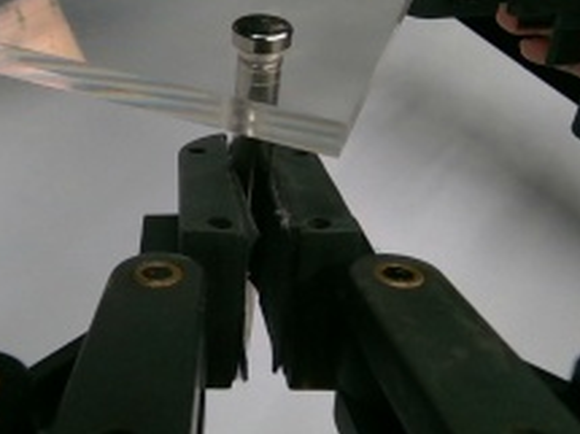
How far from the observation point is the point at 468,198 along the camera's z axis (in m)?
0.33

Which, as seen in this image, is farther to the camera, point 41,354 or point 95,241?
point 95,241

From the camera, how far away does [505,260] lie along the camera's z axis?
30.8cm

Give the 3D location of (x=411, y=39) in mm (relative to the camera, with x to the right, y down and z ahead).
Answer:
(84, -126, 421)

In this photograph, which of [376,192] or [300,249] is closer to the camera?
[300,249]

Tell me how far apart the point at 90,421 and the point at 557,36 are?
0.29m

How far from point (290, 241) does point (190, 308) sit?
0.02 m

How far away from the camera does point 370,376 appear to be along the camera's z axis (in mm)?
77

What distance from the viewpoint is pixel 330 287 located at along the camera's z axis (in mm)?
84

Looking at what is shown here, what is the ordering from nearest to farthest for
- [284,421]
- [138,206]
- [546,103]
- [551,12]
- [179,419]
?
1. [179,419]
2. [284,421]
3. [138,206]
4. [551,12]
5. [546,103]

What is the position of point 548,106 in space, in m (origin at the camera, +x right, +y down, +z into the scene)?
(0.186, -0.081, 0.453)

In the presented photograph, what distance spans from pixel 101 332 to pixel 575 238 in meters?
0.34

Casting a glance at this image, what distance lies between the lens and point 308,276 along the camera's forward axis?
0.08 metres

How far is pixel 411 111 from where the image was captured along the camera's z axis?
357 mm

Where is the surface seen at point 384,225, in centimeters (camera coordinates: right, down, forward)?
(4.2, 0.3, 28.1)

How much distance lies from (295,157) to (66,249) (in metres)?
0.12

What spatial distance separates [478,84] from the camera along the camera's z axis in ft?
1.38

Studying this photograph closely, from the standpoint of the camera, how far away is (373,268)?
0.08 m

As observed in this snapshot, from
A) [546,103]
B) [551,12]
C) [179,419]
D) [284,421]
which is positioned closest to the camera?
[179,419]

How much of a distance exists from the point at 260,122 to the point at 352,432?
47 mm

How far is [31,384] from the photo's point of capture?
0.06 meters

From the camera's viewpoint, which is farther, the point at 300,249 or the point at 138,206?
the point at 138,206

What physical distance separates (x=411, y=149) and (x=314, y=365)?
0.853 ft
